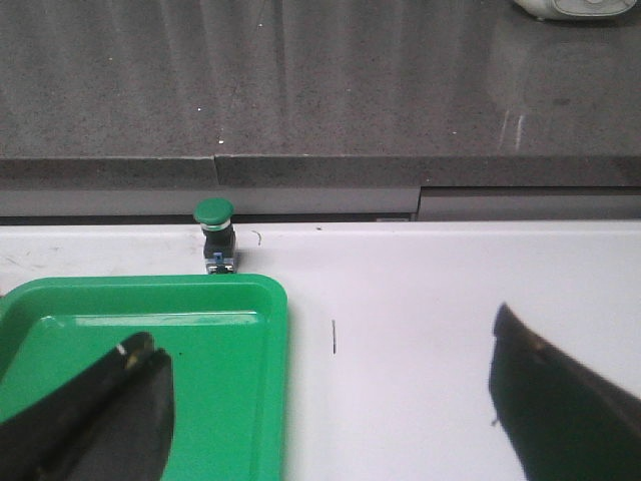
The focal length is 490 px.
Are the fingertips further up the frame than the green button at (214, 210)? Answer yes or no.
No

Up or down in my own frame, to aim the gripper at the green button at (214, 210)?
Down

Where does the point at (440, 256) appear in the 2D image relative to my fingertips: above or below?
Above

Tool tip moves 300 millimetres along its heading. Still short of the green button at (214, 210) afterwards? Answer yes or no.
Yes

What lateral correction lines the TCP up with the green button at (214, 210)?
Left: 4 inches

